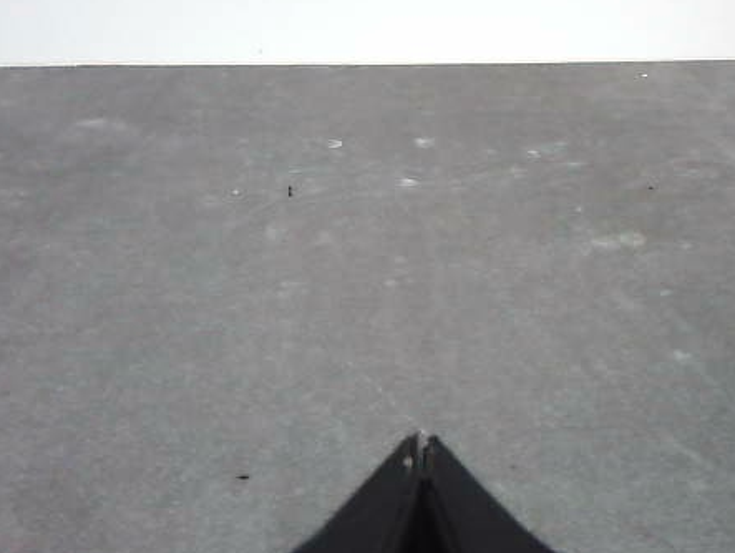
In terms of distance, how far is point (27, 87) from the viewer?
0.659m

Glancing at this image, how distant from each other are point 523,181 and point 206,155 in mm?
217

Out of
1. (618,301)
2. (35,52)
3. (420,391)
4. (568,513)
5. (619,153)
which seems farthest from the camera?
(35,52)

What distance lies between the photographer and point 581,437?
287 mm

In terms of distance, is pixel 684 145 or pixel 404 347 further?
pixel 684 145

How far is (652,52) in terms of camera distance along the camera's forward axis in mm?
707

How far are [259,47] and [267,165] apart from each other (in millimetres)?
229

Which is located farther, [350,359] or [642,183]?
[642,183]

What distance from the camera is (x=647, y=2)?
68.3cm

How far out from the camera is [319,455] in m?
0.284

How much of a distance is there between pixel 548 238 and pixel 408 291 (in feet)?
0.323

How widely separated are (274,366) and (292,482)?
6.9 centimetres

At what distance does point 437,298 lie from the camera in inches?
14.77

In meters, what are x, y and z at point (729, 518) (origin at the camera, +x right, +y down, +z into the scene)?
(0.126, 0.084, 0.252)

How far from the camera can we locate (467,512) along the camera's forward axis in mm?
99

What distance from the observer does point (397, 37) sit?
2.290ft

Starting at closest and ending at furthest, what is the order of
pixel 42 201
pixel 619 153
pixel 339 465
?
pixel 339 465
pixel 42 201
pixel 619 153

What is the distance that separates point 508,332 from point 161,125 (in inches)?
13.77

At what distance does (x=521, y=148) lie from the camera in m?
0.538

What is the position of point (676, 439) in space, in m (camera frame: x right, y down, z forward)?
(0.121, 0.064, 0.286)

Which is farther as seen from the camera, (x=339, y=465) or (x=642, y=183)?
(x=642, y=183)

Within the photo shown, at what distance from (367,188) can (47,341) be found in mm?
214

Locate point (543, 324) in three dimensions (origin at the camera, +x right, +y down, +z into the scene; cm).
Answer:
(8.4, 2.3, 35.3)
